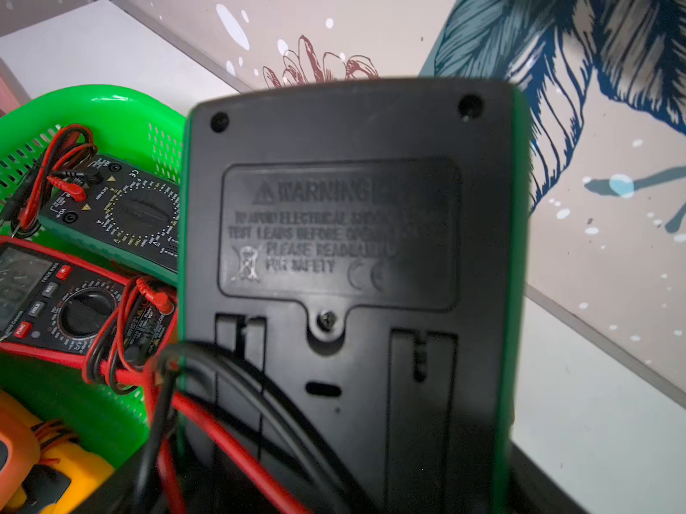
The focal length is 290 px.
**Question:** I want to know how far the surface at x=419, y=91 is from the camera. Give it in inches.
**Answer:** ~2.5 in

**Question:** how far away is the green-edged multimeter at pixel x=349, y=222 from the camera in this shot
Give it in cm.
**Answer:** ~6.4 cm

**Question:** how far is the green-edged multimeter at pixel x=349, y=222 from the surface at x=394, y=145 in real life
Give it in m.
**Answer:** ~0.018 m

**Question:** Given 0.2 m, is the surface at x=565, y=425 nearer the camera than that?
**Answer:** nope

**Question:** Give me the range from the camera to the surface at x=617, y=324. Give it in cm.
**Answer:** ~44.2 cm

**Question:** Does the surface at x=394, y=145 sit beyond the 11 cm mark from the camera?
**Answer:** nope

